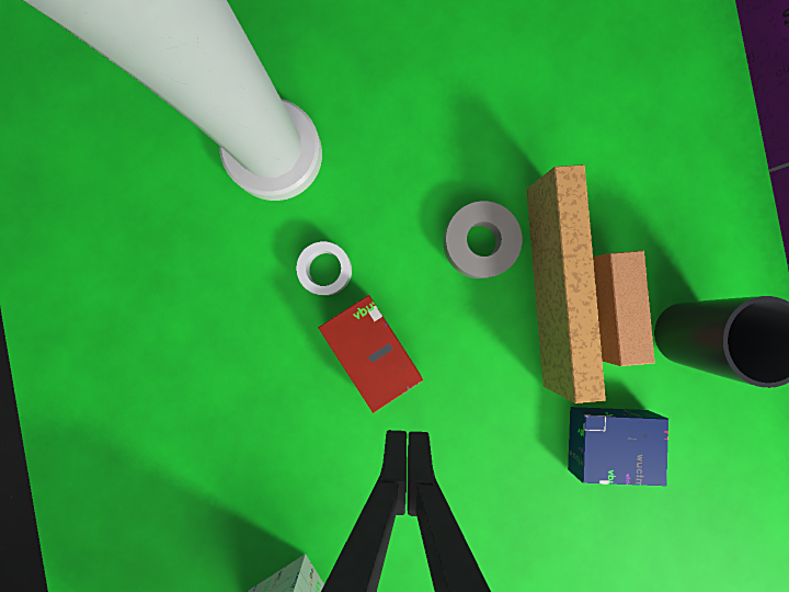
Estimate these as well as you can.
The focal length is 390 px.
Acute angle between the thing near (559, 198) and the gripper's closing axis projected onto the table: 83°
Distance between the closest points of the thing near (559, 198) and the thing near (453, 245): 0.6 inches
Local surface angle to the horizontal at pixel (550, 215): 90°
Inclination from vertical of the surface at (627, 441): 90°
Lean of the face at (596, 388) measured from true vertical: 90°
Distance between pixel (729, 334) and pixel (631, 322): 4.6 inches
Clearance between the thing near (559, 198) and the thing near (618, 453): 0.8 inches
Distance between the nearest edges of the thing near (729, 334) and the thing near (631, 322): 1.3 inches
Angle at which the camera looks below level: 88°
